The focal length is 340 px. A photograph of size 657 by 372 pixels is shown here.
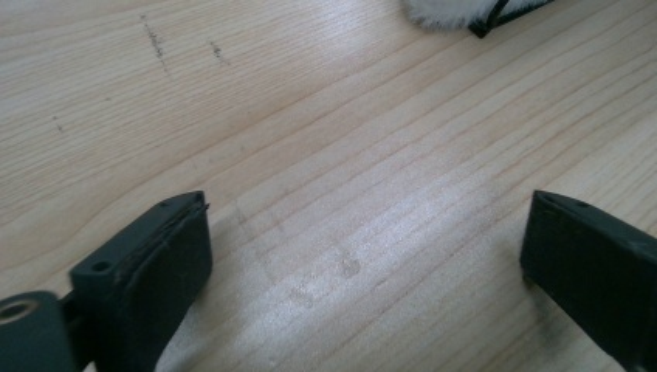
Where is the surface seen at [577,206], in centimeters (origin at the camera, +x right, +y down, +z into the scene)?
(5.5, 0.5, 7.4)

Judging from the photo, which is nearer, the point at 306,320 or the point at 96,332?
the point at 96,332

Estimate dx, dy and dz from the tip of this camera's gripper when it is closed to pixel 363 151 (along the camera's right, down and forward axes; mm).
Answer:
(3, -20, 5)

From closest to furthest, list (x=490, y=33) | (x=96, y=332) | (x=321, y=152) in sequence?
1. (x=96, y=332)
2. (x=321, y=152)
3. (x=490, y=33)

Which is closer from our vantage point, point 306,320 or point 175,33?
point 306,320

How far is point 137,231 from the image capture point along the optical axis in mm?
68

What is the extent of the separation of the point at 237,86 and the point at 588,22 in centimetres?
15.1

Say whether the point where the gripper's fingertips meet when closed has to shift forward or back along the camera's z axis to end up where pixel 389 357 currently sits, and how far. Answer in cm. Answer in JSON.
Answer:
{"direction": "back", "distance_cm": 2.2}

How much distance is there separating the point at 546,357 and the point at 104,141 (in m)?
0.157

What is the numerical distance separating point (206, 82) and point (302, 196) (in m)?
0.063

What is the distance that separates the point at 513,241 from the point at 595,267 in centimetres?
3.8

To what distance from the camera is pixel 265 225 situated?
0.108 meters

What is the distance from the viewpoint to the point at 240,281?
10.0cm

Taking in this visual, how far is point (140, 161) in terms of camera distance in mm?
118

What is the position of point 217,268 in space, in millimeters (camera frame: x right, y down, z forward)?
(-34, 25, 102)

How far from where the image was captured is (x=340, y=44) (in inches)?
5.50

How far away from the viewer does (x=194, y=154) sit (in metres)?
0.119

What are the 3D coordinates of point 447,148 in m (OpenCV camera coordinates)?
(0.042, -0.013, 0.118)

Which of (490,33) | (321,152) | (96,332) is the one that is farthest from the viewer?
(490,33)

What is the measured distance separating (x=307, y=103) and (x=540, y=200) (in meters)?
0.083

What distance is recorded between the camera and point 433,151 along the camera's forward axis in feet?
0.386

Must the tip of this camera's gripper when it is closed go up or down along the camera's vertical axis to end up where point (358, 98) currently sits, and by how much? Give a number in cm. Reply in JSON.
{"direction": "up", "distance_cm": 4.1}

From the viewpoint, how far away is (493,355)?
9.1 centimetres

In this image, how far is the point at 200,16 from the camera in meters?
0.149

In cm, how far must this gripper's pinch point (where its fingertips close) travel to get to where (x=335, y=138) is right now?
2.6

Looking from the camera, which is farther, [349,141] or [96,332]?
[349,141]

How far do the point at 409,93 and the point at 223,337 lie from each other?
10.4 centimetres
